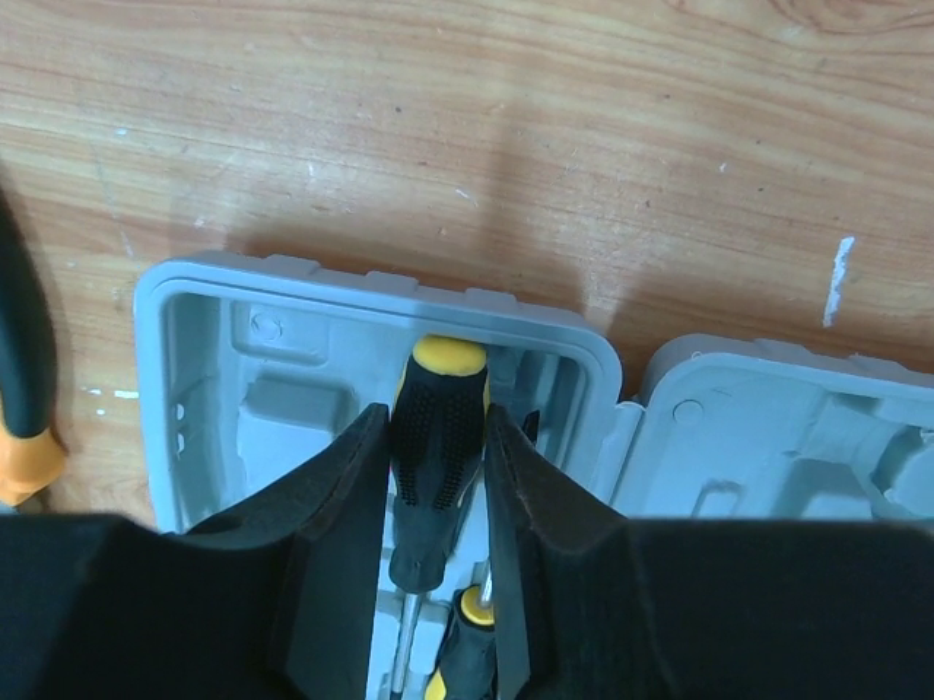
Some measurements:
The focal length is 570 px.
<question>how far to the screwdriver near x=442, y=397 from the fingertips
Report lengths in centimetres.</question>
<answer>~1.7 cm.</answer>
